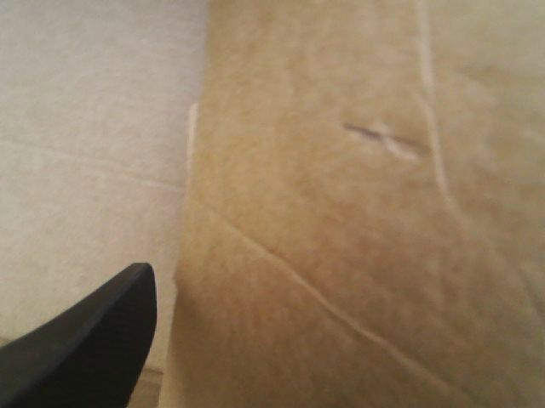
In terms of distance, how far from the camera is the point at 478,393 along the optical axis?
0.257 feet

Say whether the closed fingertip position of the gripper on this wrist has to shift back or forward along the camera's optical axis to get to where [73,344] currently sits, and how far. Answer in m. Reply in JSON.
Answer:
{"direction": "back", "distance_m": 0.045}

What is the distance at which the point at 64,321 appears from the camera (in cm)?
8.6

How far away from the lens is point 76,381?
0.077m

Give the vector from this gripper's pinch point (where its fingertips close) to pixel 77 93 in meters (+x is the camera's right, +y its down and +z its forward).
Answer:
(-0.087, -0.072, 0.064)

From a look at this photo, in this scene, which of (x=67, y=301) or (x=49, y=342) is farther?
(x=67, y=301)

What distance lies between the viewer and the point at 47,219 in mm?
194

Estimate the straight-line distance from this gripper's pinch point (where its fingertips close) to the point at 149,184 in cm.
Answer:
9.1

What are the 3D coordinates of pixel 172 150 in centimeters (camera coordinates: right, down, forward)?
(-4.3, -1.5, 18.5)

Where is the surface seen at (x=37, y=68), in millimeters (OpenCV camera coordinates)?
(-103, -51, 186)

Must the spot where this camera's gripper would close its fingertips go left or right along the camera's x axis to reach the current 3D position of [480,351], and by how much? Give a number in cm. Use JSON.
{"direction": "right", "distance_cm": 3.7}

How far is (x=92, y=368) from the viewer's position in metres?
0.084

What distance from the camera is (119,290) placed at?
0.099 metres

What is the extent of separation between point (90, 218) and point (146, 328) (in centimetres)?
9.5

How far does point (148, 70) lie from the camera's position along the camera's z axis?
0.182 meters

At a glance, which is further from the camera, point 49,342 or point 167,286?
point 167,286

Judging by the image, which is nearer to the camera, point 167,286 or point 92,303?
point 92,303

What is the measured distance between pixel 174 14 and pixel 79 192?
0.291 ft

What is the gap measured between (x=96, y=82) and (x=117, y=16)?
1.15 inches

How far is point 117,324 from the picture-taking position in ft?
0.313

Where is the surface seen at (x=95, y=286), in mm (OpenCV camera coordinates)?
(-82, 47, 197)

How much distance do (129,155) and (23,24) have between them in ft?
0.237

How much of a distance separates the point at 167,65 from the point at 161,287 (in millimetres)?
99

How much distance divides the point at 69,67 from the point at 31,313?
0.117 metres

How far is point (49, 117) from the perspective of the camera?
18.8cm
